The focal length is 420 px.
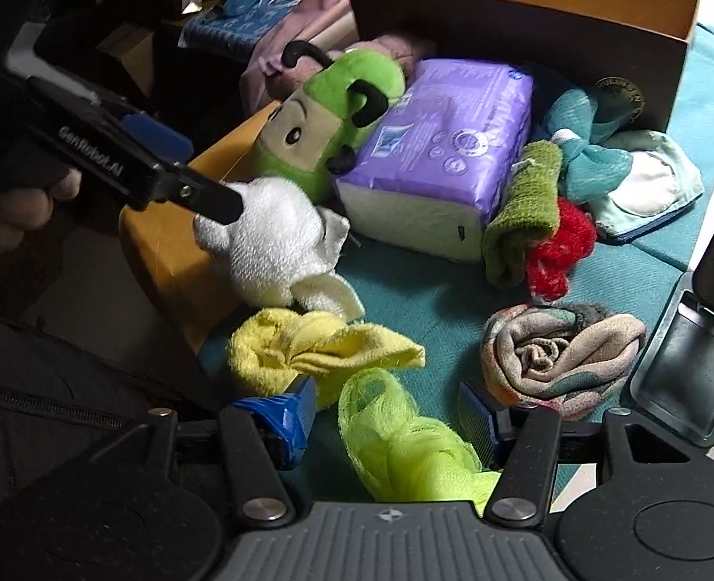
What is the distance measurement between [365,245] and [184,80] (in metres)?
1.194

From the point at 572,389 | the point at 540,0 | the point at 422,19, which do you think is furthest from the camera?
the point at 540,0

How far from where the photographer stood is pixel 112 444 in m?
0.070

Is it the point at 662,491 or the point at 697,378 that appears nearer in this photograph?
the point at 662,491

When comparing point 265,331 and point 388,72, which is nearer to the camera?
point 265,331

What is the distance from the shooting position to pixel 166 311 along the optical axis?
0.322m

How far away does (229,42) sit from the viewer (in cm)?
64.0

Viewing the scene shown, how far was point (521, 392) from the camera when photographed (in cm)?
19.0

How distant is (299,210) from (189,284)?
0.121 meters

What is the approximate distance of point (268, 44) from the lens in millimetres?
559

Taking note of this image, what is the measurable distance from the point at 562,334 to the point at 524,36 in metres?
0.229

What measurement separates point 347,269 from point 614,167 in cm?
19.2

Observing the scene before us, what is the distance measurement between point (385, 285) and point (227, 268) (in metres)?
0.101

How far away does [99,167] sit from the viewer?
0.139 metres

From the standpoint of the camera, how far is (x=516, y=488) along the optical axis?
6.1 cm

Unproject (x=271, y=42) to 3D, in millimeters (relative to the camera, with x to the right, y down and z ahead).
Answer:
(-135, -367, 551)

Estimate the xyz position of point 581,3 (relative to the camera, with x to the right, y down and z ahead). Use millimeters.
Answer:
(255, -337, 364)

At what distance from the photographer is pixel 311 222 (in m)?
0.259

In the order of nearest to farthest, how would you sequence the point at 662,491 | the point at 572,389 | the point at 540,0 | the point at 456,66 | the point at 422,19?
1. the point at 662,491
2. the point at 572,389
3. the point at 456,66
4. the point at 422,19
5. the point at 540,0

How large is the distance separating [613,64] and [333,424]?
0.315 m

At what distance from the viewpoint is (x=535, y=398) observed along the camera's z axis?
0.187m

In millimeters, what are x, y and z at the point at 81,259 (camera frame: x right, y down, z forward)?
(-1235, -130, 1618)
